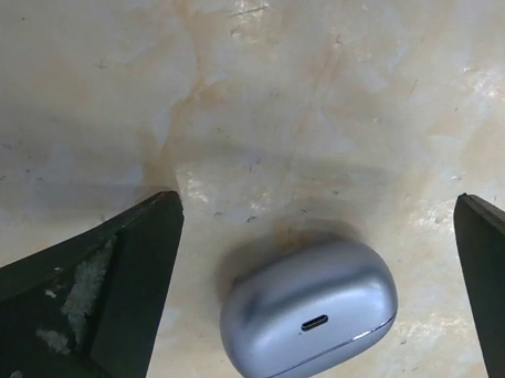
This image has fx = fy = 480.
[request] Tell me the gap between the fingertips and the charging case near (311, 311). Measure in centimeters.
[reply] 3.4
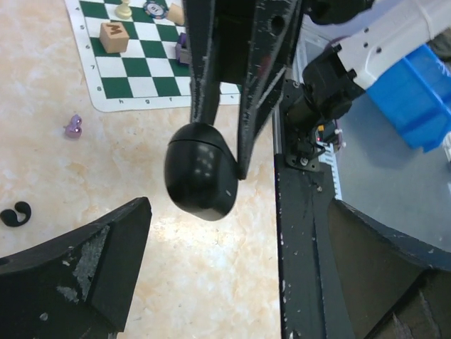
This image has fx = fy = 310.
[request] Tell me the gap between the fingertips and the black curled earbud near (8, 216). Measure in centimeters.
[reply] 27.5
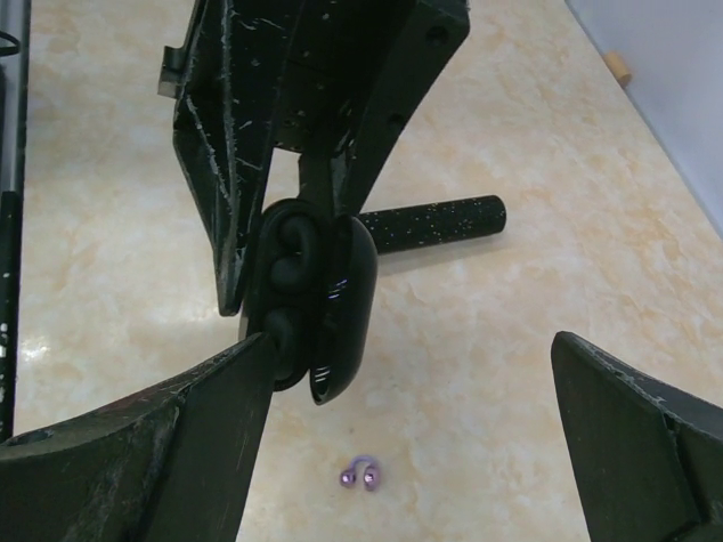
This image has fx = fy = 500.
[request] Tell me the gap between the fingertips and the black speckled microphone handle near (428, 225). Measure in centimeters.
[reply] 31.8
